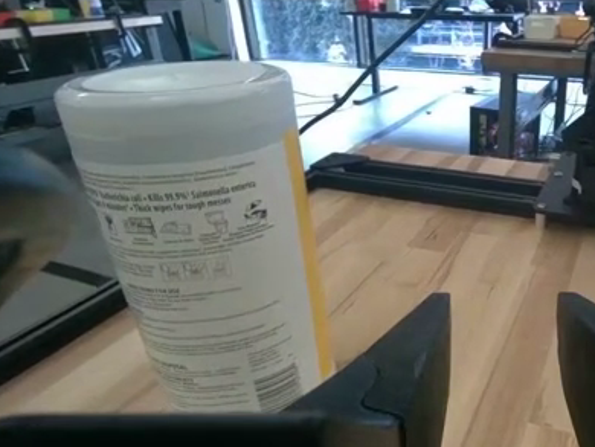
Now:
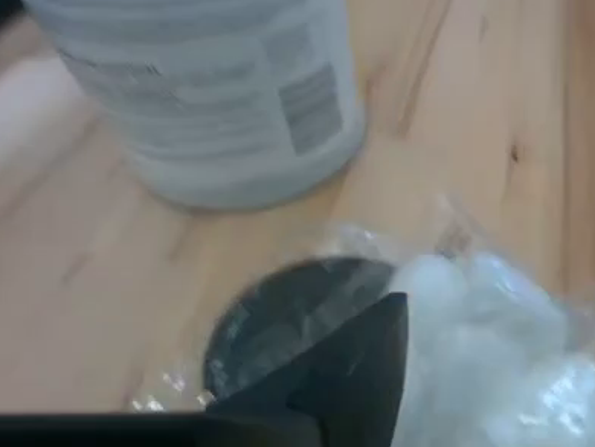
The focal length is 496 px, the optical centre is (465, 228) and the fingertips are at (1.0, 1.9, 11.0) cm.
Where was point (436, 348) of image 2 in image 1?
out of view
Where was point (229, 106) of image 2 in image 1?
[223, 388]
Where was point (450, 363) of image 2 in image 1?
out of view
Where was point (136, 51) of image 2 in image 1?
[174, 357]
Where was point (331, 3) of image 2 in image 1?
[297, 331]
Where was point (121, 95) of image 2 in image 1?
[166, 377]
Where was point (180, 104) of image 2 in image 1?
[196, 386]
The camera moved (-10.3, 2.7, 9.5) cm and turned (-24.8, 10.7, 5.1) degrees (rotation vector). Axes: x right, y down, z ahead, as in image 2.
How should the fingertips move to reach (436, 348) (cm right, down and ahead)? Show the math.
Same point in image 1: out of view, so can't triangulate
Estimated depth ≈ 15.9 cm
Right of the camera = (x − centre x) × depth / focal length = (436 − 465) × 15.9 / 496 = -0.9 cm
Down from the camera = (y − centre y) × depth / focal length = (348 − 228) × 15.9 / 496 = 3.8 cm
Offset = (right, down, depth) − fingertips = (-0.9, 3.8, 15.9) − (1.0, 1.9, 11.0) = (-1.9, 1.9, 4.9) cm
Between the fingers? no
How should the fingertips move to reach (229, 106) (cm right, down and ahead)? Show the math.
Same point in image 1: (223, 388)
Lens distortion: small
Without the rotation = (223, 388) rotated by (24.8, -10.7, -5.1) degrees = (120, 199)
Disparity in x = 120 − 229 = -109 px
Pixels from centre = 120 − 465 = -345 px
Depth = (focal length × move right − pixels from centre × move ahead) / disparity = (496 × (-10.3) − (-345) × 9.5) / (-109) = (-5108.8 − (-3277.5)) / (-109) = -1831.3 / (-109) = 16.8 cm
Right of the camera = (x − centre x) × depth / focal length = (229 − 465) × 16.8 / 496 = -8.0 cm
Down from the camera = (y − centre y) × depth / focal length = (106 − 228) × 16.8 / 496 = -4.1 cm
Offset = (right, down, depth) − fingertips = (-8.0, -4.1, 16.8) − (1.0, 1.9, 11.0) = (-9.0, -6.0, 5.8) cm
Between the fingers? no
